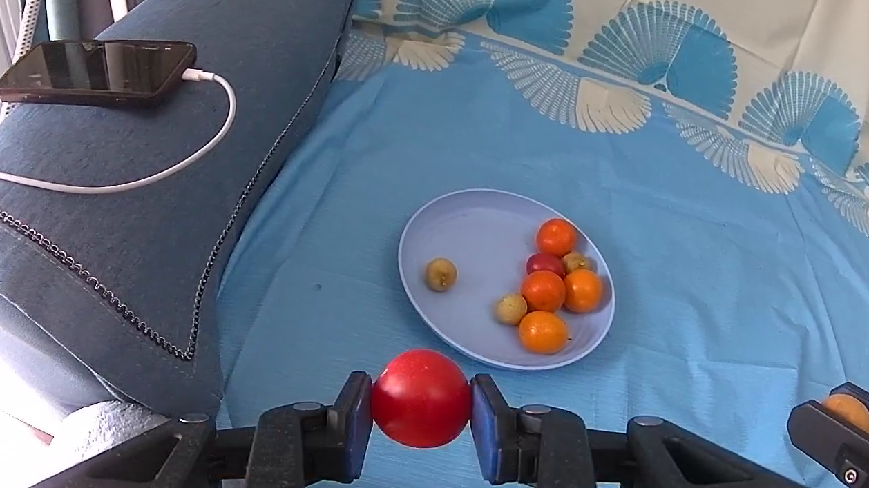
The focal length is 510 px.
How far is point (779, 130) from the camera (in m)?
0.712
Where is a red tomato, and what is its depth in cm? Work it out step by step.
Position in the image: (421, 407)
Opposite edges: (421, 349), (421, 448)
Size in pixels = 448 - 349 = 99 px
Physical size: about 2.7 cm
Distance from the camera = focal length * physical size / size in pixels = 510 * 2.7 / 99 = 13.9 cm
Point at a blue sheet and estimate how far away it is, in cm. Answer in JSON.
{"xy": [749, 284], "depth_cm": 51.4}
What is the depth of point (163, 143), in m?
0.305
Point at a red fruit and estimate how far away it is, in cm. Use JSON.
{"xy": [546, 264], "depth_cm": 45.2}
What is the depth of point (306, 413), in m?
0.101
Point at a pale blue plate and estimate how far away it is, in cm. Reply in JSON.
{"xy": [438, 230], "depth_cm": 47.2}
